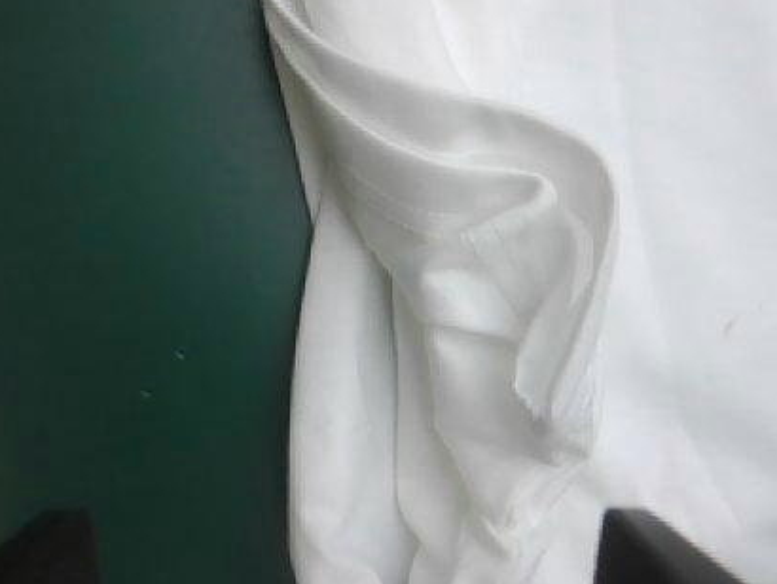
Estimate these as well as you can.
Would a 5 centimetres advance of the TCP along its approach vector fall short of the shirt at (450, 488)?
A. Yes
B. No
A

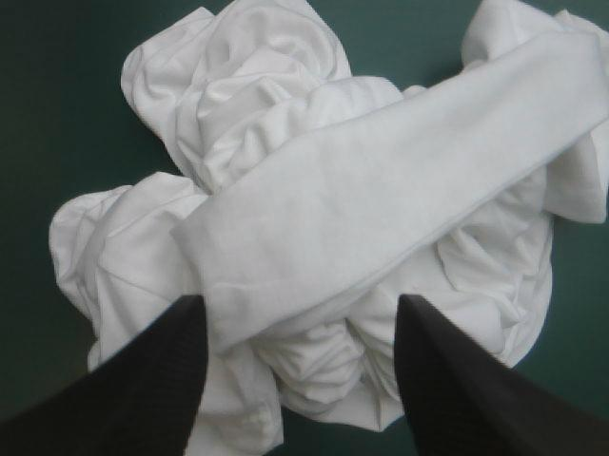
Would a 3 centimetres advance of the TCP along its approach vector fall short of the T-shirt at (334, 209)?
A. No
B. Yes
B

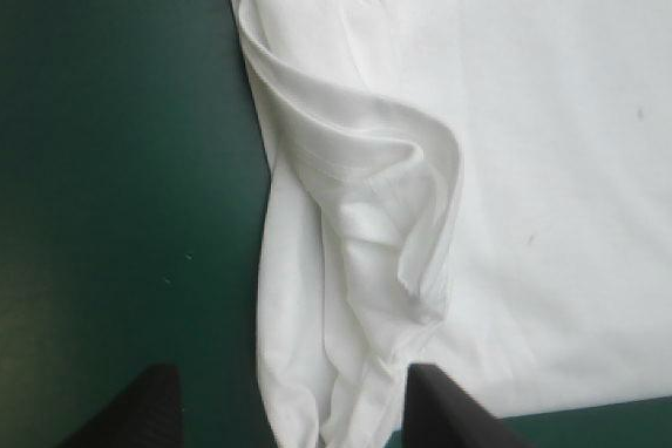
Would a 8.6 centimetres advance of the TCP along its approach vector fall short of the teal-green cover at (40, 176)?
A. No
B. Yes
B

